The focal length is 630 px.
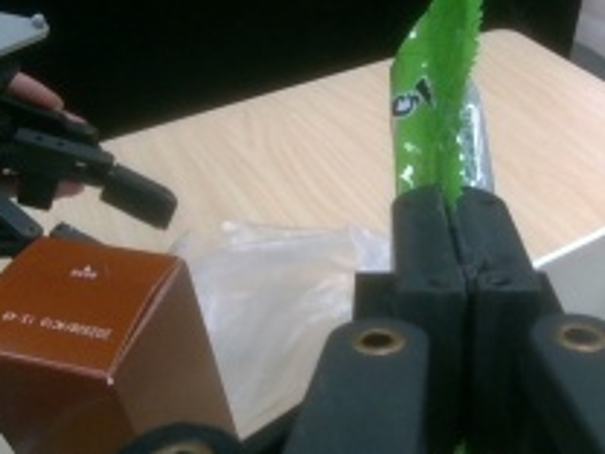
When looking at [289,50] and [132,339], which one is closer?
[132,339]

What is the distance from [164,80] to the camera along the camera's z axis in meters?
1.307

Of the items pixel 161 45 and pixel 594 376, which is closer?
pixel 594 376

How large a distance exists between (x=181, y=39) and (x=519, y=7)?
82.9 cm

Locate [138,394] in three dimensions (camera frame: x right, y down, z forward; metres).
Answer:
(-0.046, 0.048, 0.191)

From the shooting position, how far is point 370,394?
63mm

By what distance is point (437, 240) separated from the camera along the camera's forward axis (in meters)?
0.089

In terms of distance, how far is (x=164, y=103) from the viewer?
134.1cm

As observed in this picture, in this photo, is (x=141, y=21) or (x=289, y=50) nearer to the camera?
(x=141, y=21)

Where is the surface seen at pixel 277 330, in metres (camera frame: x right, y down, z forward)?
(-0.011, 0.052, 0.326)

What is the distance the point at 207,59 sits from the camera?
1328 millimetres

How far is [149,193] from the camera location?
1.158 feet

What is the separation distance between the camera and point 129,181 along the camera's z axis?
13.92 inches

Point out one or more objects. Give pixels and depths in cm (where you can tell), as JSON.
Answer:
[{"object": "brown box", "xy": [82, 339], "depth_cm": 18.6}, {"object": "packet", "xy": [437, 77]}]

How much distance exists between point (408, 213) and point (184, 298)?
0.129m

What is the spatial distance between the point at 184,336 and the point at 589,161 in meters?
0.427

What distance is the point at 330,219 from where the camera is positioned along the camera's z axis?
1.629 feet

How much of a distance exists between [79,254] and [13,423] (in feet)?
0.180
